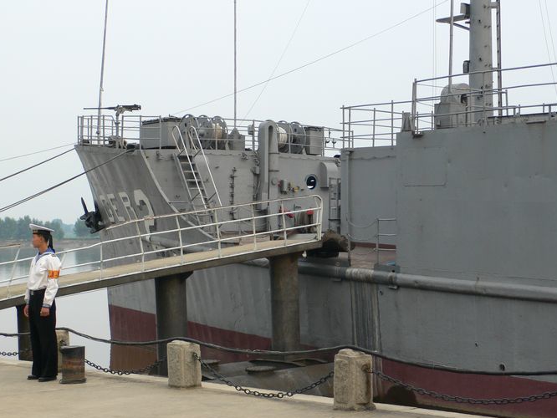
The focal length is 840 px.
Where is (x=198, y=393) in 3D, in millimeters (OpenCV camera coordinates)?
(-864, 1996, 9109)

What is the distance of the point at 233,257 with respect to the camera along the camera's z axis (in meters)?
14.0

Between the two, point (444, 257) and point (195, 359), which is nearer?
point (195, 359)

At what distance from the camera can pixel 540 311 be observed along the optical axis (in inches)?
450

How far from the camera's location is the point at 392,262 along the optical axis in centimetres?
1388

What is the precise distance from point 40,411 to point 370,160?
917 centimetres

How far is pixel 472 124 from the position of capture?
13.2 metres

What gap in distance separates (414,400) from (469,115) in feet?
16.1

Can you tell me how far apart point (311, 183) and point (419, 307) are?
28.8ft

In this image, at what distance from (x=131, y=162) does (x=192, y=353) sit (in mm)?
10717

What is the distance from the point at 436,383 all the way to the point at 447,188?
9.84 feet

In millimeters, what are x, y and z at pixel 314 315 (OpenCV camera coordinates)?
(674, 1975, 15538)

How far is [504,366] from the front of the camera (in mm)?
11826

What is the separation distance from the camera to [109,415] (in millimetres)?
7925

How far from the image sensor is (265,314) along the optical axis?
1633cm

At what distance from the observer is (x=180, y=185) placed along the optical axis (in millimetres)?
19161

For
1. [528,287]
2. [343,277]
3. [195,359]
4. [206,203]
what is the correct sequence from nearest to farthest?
[195,359] → [528,287] → [343,277] → [206,203]

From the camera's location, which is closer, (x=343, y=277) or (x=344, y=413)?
(x=344, y=413)

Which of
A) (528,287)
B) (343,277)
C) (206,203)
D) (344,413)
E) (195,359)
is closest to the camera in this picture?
(344,413)

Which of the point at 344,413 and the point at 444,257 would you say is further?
the point at 444,257

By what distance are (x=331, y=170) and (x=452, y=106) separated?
27.2 feet

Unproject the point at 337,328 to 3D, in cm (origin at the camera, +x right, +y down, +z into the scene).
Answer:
(105, 214, 1497)

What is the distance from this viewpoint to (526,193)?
1174 centimetres
